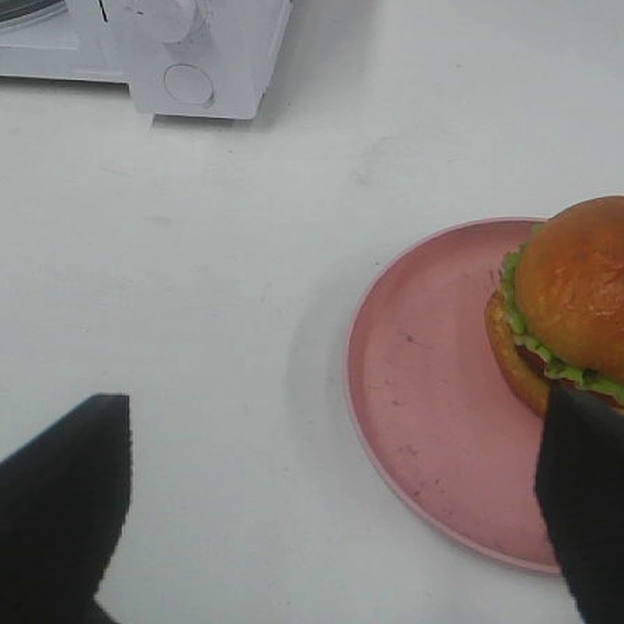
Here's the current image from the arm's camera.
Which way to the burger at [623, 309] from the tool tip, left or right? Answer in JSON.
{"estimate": "right"}

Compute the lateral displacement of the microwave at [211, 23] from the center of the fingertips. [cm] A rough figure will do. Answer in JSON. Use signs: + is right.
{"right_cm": -7}

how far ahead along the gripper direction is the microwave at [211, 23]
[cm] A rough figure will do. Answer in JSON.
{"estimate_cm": 39}

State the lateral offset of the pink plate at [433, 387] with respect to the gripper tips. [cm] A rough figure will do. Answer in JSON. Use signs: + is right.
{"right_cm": 6}

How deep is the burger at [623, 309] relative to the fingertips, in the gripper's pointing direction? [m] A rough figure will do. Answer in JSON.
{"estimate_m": 0.18}

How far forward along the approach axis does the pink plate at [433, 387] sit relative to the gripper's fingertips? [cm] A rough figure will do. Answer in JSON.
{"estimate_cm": 24}

